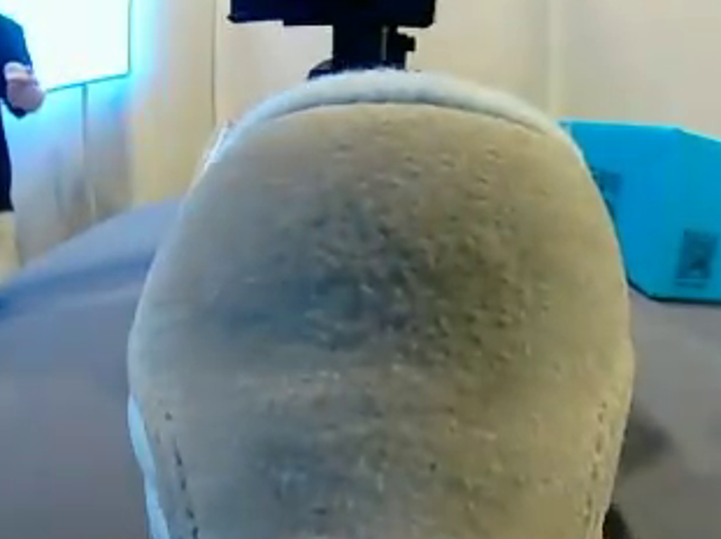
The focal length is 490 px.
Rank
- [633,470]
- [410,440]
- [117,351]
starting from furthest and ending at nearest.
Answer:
[117,351]
[633,470]
[410,440]

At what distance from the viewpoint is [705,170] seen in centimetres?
31.3

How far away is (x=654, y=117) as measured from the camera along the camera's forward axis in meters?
1.570

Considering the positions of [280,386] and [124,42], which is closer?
[280,386]

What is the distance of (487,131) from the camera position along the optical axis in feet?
0.202

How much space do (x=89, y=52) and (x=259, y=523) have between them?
7.221ft

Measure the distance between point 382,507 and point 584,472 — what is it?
1.16 inches

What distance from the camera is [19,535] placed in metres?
0.123

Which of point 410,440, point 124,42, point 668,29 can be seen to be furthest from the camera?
point 124,42

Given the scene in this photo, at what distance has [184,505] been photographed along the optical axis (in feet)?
0.188

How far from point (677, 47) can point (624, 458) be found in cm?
195.2

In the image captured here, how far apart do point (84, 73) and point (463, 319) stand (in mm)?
2193

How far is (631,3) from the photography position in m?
1.464

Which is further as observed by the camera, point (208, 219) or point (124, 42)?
point (124, 42)

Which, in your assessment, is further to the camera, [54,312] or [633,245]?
[633,245]

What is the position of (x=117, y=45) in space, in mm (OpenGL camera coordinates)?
(-992, 975, -1708)

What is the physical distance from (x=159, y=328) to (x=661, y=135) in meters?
0.394

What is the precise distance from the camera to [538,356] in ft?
0.190

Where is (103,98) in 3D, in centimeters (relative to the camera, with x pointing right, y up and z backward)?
(-107.0, 76.7, -178.6)

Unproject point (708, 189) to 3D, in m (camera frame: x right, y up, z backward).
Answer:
(0.272, 0.078, -0.317)

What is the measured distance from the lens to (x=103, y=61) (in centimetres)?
171.6

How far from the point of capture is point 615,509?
0.137 m

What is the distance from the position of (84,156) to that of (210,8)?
31.64 inches
